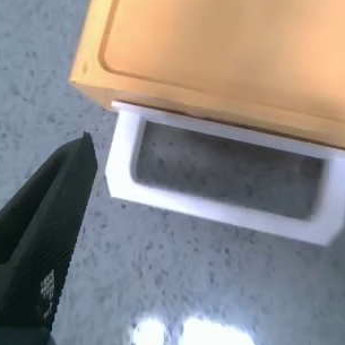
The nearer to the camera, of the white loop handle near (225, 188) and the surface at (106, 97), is the surface at (106, 97).
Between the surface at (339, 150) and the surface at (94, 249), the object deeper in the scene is the surface at (94, 249).
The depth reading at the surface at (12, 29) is 29 cm.
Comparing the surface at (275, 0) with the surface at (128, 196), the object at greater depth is the surface at (128, 196).
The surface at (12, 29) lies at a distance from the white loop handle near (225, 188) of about 21 cm.
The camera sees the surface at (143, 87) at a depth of 19 cm.
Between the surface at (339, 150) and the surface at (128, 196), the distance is 13 cm.
